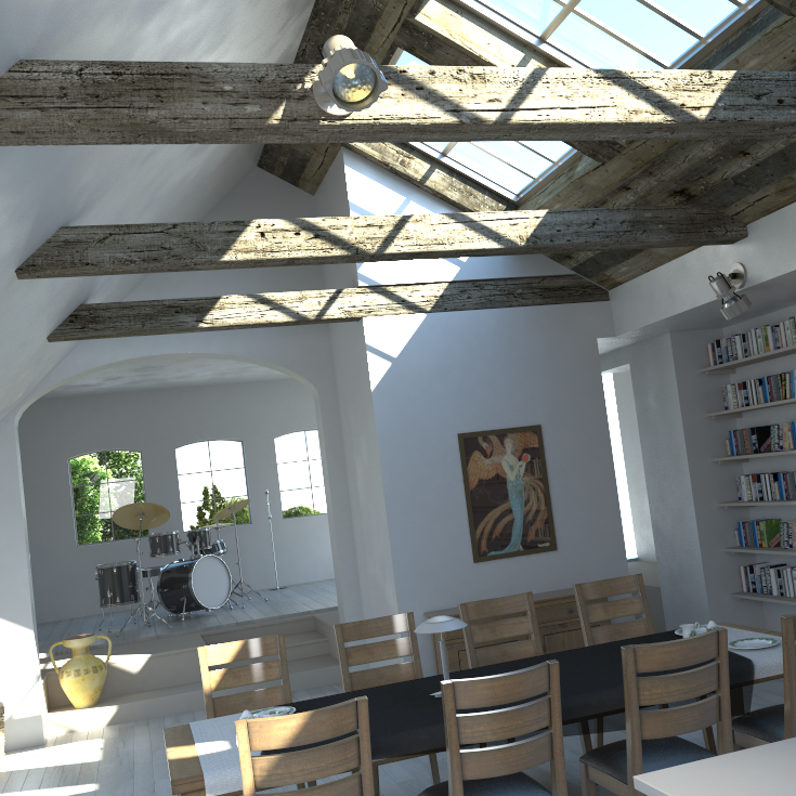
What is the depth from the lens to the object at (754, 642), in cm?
468.9
